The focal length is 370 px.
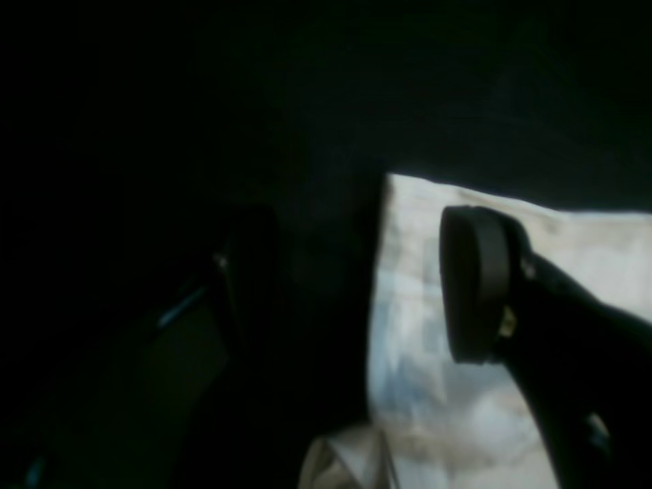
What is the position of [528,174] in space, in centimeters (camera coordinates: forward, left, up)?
(14.7, -8.5, 3.0)

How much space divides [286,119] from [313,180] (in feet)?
0.08

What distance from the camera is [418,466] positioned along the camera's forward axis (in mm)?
148

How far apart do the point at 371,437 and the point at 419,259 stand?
7.7 cm

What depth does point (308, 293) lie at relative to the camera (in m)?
0.15

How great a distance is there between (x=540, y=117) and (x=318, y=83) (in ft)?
0.30

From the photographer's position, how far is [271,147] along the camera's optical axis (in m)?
0.15

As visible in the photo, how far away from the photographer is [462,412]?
0.489ft

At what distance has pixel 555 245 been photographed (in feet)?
0.49

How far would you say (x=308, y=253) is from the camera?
150 millimetres

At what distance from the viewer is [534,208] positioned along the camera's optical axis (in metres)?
0.15

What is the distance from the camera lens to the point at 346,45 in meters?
0.14

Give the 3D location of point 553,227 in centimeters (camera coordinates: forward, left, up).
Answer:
(14.8, -9.7, 0.7)

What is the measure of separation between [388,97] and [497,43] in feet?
0.17

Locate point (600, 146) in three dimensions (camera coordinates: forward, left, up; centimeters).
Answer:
(14.6, -11.7, 4.2)

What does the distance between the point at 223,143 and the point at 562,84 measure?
0.461 feet

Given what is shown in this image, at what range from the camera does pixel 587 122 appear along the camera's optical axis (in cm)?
14.5

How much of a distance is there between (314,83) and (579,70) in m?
0.11
